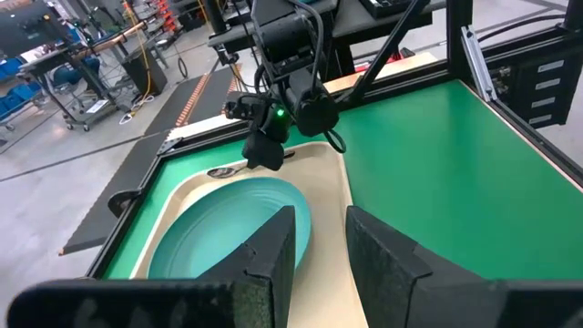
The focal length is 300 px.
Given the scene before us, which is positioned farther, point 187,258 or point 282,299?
point 187,258

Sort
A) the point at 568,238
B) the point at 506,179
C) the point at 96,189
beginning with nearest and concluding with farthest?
1. the point at 568,238
2. the point at 506,179
3. the point at 96,189

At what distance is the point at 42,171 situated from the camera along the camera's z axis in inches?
136.87

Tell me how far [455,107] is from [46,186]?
3.936 metres

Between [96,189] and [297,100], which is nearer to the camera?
[297,100]

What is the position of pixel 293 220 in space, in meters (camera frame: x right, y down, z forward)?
(0.000, 0.017, 0.093)

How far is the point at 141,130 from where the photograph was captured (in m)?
3.411

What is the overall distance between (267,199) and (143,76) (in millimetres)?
4502

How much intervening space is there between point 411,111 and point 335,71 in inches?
20.04

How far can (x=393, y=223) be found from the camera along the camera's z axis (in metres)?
0.423

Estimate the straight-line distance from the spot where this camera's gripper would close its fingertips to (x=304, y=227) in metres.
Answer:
0.331

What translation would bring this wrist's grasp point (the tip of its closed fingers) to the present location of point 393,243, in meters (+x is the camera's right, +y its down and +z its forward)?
(0.015, 0.000, -0.035)

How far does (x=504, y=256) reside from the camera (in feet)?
1.122

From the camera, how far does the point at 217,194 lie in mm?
533

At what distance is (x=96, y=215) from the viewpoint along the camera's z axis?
235.8 cm

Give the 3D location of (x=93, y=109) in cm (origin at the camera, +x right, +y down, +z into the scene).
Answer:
(-296.8, -84.0, 431.5)

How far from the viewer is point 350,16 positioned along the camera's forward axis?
1030mm

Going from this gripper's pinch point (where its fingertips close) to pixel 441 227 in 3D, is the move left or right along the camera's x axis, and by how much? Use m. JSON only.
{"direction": "right", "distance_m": 0.188}

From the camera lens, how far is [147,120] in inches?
141.11

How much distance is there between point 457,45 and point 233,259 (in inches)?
26.84

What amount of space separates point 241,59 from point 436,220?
1264 mm

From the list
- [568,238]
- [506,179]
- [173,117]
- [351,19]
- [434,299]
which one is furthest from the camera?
[173,117]

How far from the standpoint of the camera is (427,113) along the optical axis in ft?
1.941

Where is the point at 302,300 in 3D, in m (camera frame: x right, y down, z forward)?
(0.011, 0.171, 0.376)

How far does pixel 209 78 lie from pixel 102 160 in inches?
67.11

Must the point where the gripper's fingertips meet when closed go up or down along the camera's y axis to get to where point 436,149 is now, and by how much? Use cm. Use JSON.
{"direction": "up", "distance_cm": 4.8}

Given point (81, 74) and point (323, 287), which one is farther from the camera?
point (81, 74)
